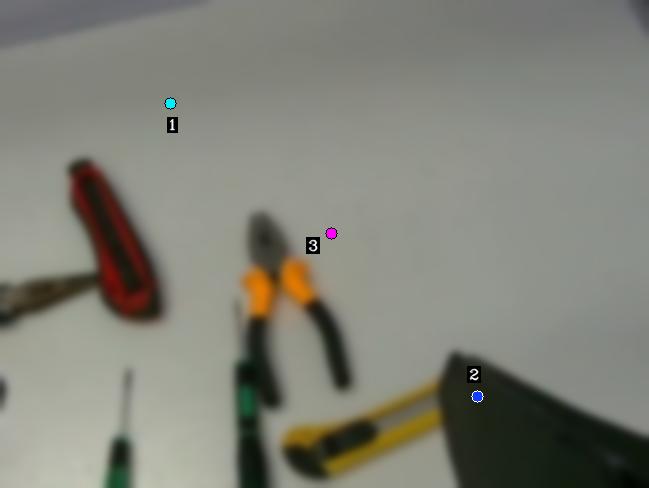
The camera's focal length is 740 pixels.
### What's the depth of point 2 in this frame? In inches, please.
5.1 inches

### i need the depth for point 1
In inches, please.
23.6 inches

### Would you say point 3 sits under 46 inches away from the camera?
yes

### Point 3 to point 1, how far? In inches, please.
7.6 inches

